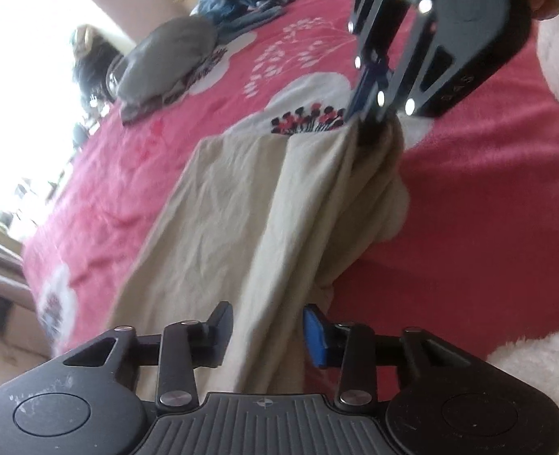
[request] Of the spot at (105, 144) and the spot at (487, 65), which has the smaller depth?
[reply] the spot at (487, 65)
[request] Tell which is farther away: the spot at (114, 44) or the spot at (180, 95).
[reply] the spot at (114, 44)
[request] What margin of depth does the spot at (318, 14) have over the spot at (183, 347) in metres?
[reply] 0.340 meters
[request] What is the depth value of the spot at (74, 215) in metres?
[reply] 0.553 meters
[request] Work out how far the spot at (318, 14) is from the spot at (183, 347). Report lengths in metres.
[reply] 0.531 meters
